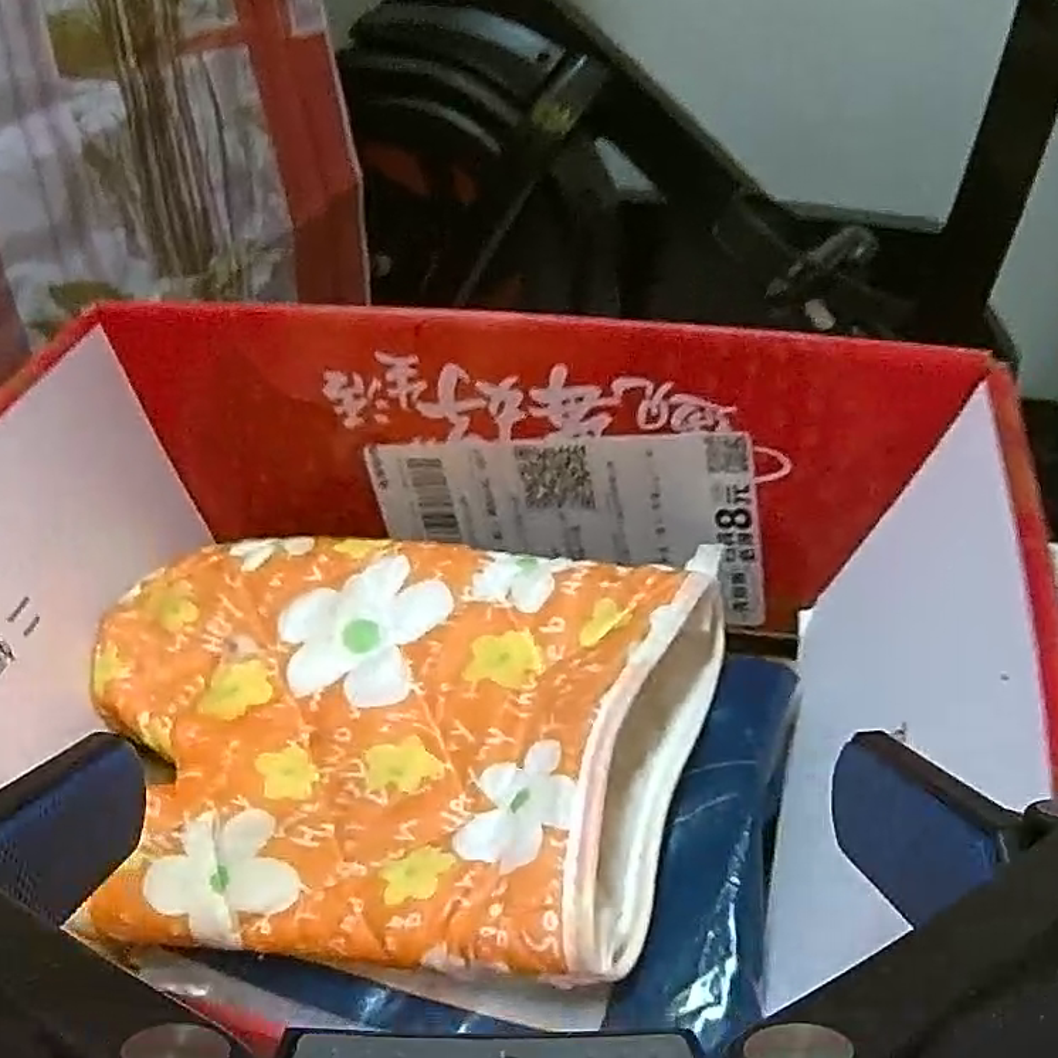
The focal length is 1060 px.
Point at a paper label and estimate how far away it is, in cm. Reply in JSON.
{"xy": [575, 495], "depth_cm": 34.4}
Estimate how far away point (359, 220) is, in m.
1.017
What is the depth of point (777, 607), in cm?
34.6
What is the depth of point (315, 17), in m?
0.892
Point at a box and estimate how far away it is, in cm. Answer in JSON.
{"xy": [858, 482], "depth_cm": 31.3}
